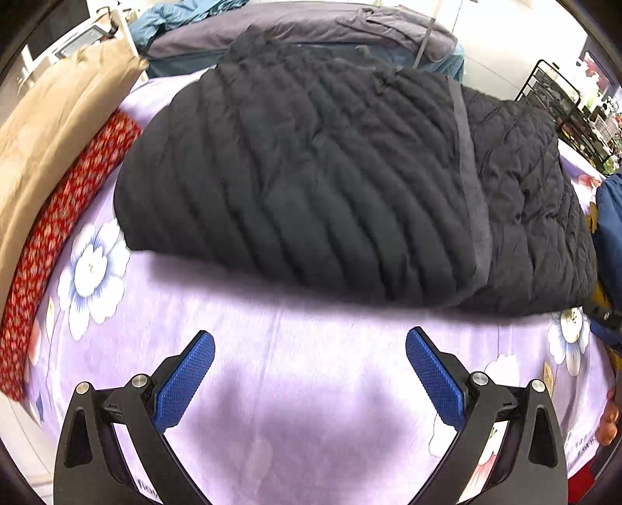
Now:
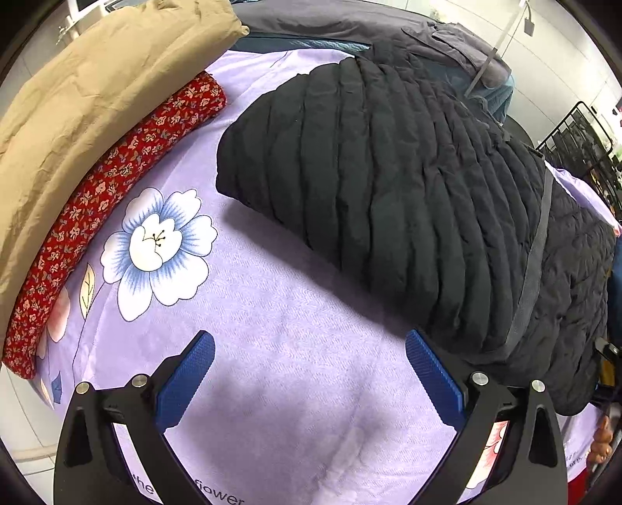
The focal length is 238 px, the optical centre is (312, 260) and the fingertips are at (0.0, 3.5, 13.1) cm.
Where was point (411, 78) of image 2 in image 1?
[275, 60]
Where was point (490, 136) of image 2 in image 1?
[377, 76]
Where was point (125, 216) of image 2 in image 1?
[72, 251]
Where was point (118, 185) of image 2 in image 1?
[60, 226]
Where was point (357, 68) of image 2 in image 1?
[218, 75]
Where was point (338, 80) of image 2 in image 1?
[199, 96]
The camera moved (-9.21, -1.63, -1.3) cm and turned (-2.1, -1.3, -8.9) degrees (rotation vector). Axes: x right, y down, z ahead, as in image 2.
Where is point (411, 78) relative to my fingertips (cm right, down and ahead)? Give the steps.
Match in image 1: (275, 60)
Lens distortion: too large to triangulate
Estimated depth ≈ 16.9 cm
Right of the camera ≈ 10.0 cm
Down from the camera ≈ -18.3 cm
Offset = (right, down, depth) - fingertips = (10.0, -18.3, 16.9) - (0.0, 3.5, 13.1) = (10.0, -21.8, 3.8) cm
Between the fingers? no
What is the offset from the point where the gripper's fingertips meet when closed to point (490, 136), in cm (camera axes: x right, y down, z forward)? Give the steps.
Match in image 1: (377, 76)
Lens distortion: too large to triangulate
Estimated depth ≈ 17.7 cm
Right of the camera ≈ 19.6 cm
Down from the camera ≈ -13.6 cm
Offset = (right, down, depth) - fingertips = (19.6, -13.6, 17.7) - (0.0, 3.5, 13.1) = (19.6, -17.1, 4.6) cm
Between the fingers? no
